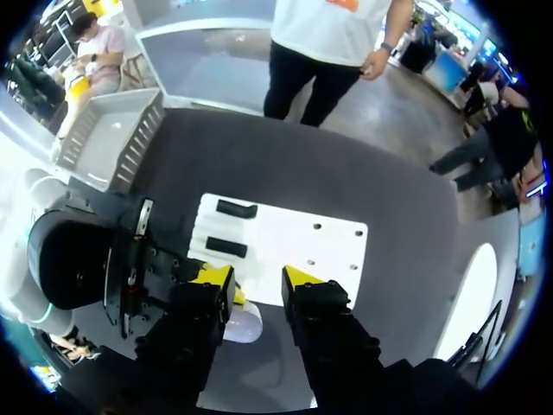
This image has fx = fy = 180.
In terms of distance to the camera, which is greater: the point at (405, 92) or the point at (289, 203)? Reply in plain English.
The point at (405, 92) sits farther back.
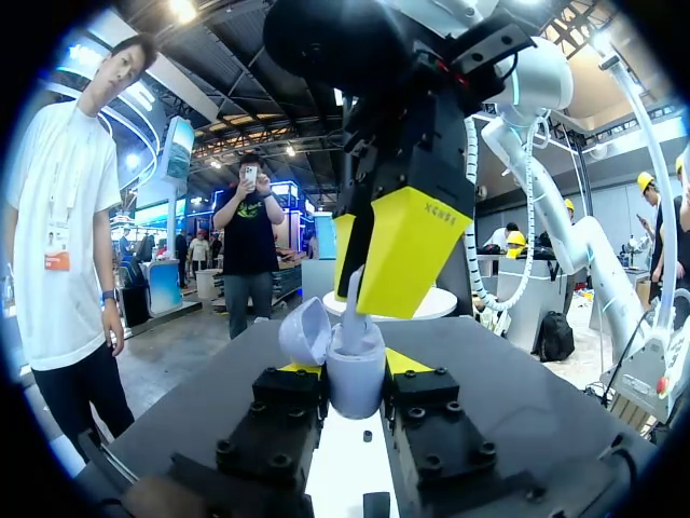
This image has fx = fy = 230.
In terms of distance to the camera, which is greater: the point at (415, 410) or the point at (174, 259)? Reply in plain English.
The point at (174, 259) sits farther back.
